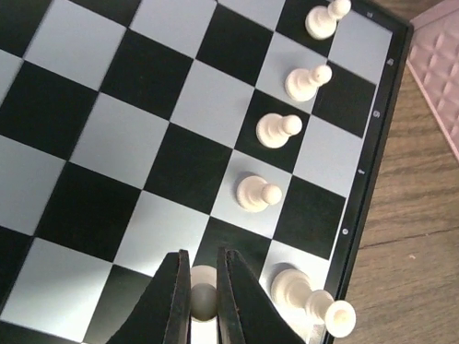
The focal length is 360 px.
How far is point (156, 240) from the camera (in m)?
0.15
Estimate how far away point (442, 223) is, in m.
0.21
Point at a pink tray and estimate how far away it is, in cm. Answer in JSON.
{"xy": [451, 57], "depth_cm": 19.3}
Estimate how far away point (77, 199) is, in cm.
14.4
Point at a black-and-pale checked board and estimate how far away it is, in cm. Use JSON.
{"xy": [97, 64], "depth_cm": 15.3}
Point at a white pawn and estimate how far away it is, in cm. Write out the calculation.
Pixel: (258, 194)
Edges: (249, 211), (265, 180)
Apparent size = sqrt((265 - 249)^2 + (211 - 180)^2) = 35 px
Physical size: about 1.6 cm
Depth = focal length * physical size / apparent size = 360 * 1.6 / 35 = 16.5 cm
